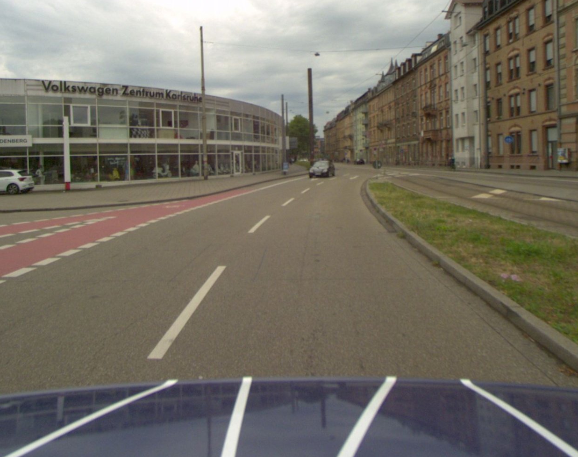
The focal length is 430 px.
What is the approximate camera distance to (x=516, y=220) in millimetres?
11086

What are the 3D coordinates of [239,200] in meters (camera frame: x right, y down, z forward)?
(-2.40, -1.29, 19.11)

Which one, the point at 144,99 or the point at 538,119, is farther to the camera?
the point at 538,119

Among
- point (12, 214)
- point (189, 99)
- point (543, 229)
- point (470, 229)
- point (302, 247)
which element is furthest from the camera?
point (189, 99)

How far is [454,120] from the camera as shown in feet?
163

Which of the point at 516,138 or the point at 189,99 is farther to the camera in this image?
the point at 516,138

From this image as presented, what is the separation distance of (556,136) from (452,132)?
1927 cm

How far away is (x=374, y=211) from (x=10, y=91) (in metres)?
24.6

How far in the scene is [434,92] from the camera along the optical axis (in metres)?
57.2

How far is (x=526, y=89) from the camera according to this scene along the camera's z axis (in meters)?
36.2

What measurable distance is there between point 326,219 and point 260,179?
24.7 m

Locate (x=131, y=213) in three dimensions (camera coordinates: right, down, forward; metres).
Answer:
(-5.91, -0.55, 15.32)

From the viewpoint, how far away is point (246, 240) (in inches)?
359

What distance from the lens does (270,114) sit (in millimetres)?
46935

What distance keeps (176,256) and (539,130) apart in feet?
118

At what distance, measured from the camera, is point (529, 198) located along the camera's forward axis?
53.4 ft

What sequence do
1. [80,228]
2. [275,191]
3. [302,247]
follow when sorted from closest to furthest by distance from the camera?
[302,247]
[80,228]
[275,191]

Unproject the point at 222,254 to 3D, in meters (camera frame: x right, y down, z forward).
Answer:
(-1.26, 0.46, 7.78)

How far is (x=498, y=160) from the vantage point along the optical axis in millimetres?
42349

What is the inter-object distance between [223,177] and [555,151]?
86.7 ft

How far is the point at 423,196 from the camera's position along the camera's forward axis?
17300 mm

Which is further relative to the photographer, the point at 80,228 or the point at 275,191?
the point at 275,191

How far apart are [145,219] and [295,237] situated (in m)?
6.00
